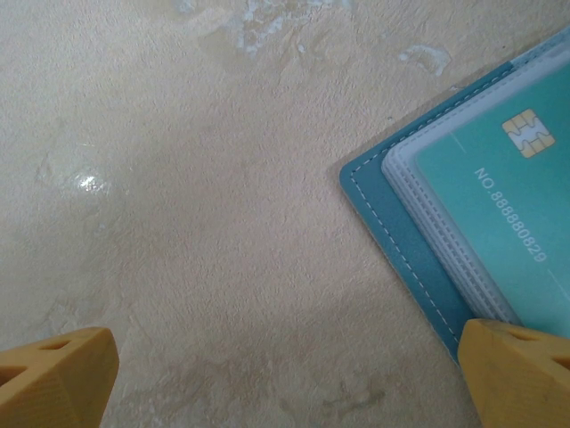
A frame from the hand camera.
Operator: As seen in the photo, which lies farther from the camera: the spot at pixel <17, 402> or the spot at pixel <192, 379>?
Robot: The spot at pixel <192, 379>
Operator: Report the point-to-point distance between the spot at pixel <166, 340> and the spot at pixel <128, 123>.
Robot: 3.1in
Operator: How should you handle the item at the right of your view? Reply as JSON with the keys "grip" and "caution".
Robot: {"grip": "Pinch it gently by its stitched edge, keeping it level", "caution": "Avoid bending it or scraping the chip, and don't let anything slide out"}
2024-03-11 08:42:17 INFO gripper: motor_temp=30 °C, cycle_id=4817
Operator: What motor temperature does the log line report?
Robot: The log line reports a motor temperature of 30 °C.
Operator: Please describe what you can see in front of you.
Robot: I see a beige, slightly textured surface with some worn, pale patches and a bright reflection on the left. At the right is a teal stitched holder with clear plastic sleeves and a green card design showing a chip and a number. The two yellow-orange tips of my gripper show at the bottom corners.
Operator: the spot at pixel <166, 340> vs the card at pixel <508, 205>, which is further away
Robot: The spot at pixel <166, 340>
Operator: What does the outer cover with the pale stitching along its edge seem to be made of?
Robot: It seems to be made of leather or a leather-like material.
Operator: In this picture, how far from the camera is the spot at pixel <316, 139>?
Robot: 4.5in
